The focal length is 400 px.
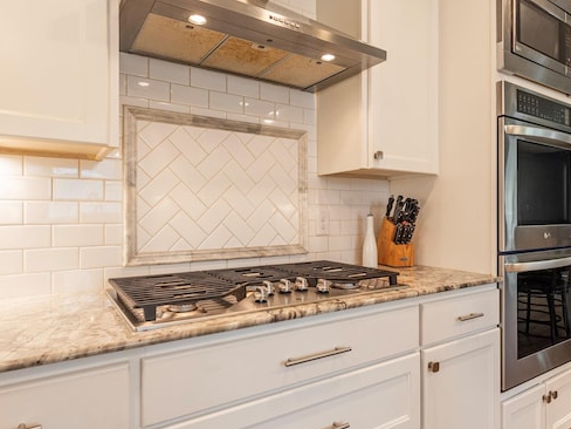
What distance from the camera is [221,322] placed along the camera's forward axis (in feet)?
3.31

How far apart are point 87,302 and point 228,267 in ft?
2.05

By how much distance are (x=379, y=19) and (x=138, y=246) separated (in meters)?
1.43

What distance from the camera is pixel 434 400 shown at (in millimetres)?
1493

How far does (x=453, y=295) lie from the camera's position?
1.55m

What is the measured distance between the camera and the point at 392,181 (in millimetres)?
2263

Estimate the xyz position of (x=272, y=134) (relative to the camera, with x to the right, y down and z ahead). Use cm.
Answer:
(-6, -38, 189)

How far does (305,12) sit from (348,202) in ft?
3.24

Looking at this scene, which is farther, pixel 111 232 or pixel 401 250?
pixel 401 250

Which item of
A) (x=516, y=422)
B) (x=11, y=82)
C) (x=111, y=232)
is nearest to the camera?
(x=11, y=82)

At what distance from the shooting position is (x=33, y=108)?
3.57ft

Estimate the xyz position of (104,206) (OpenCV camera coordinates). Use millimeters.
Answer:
(-677, -28, 1500)

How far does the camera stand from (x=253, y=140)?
184 cm

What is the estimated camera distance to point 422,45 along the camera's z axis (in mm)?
1934

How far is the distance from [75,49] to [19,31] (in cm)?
13

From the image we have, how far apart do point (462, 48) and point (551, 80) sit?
1.62 feet

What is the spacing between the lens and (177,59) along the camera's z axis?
63.1 inches

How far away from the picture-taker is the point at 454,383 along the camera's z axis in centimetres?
156

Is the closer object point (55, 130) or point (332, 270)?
point (55, 130)

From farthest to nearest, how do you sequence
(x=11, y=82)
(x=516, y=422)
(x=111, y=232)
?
(x=516, y=422) > (x=111, y=232) > (x=11, y=82)

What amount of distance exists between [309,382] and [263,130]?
1143 mm

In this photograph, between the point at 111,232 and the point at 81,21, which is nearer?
the point at 81,21

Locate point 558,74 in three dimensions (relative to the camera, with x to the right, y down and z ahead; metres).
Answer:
(1.38, -0.71, 1.98)
